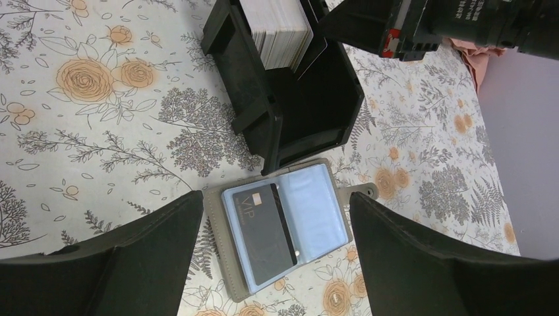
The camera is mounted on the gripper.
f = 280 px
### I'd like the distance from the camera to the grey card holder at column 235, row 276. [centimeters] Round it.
I'd say 25 cm.

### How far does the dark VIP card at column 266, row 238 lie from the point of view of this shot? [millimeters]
Estimated at 269 mm.

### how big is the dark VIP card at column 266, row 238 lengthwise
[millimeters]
Maybe 84 mm.

